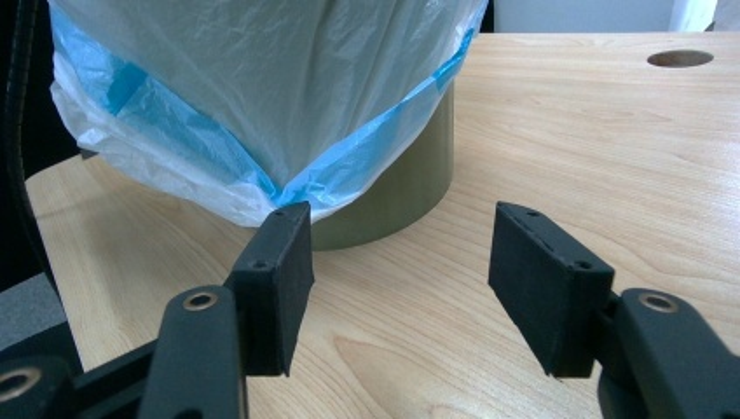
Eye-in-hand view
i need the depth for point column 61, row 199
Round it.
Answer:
0.40 meters.
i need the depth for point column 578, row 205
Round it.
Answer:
0.23 meters.
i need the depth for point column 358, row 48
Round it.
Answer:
0.16 meters.
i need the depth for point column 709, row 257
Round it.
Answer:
0.18 meters.
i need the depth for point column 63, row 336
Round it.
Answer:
0.31 meters.
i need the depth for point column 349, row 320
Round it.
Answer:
0.19 meters.
